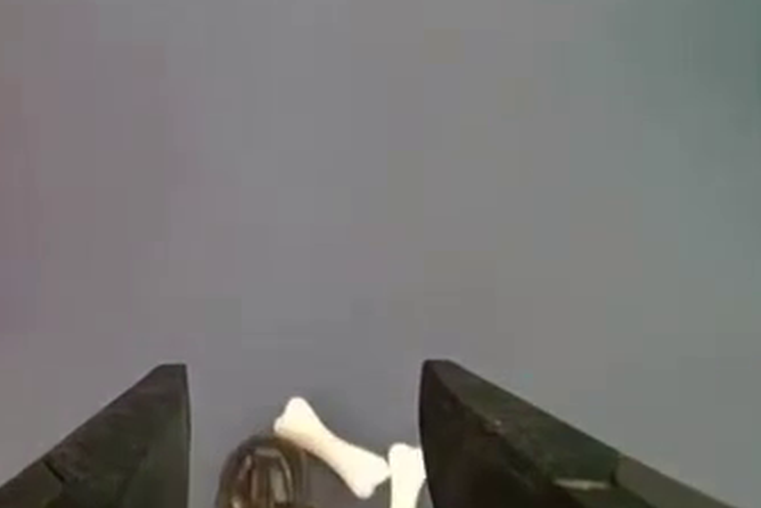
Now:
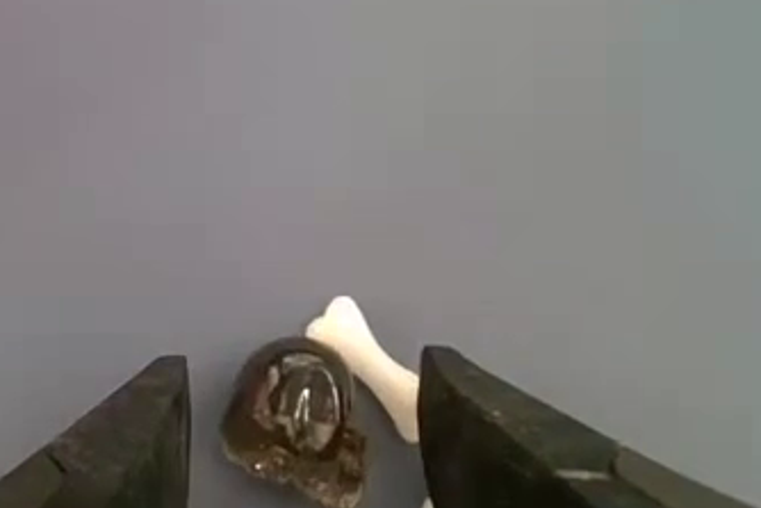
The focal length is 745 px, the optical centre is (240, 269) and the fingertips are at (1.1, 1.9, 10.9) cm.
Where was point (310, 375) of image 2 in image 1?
[275, 462]
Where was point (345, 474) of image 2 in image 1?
out of view
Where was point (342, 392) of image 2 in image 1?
[298, 474]
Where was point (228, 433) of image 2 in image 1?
out of view
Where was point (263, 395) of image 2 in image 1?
[240, 478]
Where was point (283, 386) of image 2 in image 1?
[255, 470]
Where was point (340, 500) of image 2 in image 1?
out of view
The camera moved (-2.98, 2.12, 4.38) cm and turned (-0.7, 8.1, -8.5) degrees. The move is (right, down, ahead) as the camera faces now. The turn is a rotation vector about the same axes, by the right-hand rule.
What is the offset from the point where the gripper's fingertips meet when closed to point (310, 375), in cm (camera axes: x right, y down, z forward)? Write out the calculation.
Same point in image 1: (275, 462)
Lens distortion: small
Without the rotation = (275, 462) rotated by (0.7, -8.1, 8.5) degrees = (141, 449)
Parallax in x = 141 − 310 = -169 px
Pixels from centre = 141 − 240 = -99 px
Depth = (focal length × move right − pixels from centre × move ahead) / parallax = (745 × (-2.98) − (-99) × 4.38) / (-169) = (-2220.1 − (-433.62)) / (-169) = -1786.48 / (-169) = 10.6 cm
Right of the camera = (x − centre x) × depth / focal length = (310 − 240) × 10.6 / 745 = 1.0 cm
Down from the camera = (y − centre y) × depth / focal length = (375 − 269) × 10.6 / 745 = 1.5 cm
From the fingertips = (right, down, depth) − fingertips = (1.0, 1.5, 10.6) − (1.1, 1.9, 10.9) = (-0.1, -0.4, -0.3) cm
Between the fingers? yes
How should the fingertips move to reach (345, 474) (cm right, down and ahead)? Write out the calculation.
Same point in image 1: out of view, so can't triangulate
Depth by eye ≈ 10.2 cm
Right of the camera = (x − centre x) × depth / focal length = (345 − 240) × 10.2 / 745 = 1.4 cm
Down from the camera = (y − centre y) × depth / focal length = (474 − 269) × 10.2 / 745 = 2.8 cm
From the fingertips = (right, down, depth) − fingertips = (1.4, 2.8, 10.2) − (1.1, 1.9, 10.9) = (0.3, 0.9, -0.7) cm
Between the fingers? yes
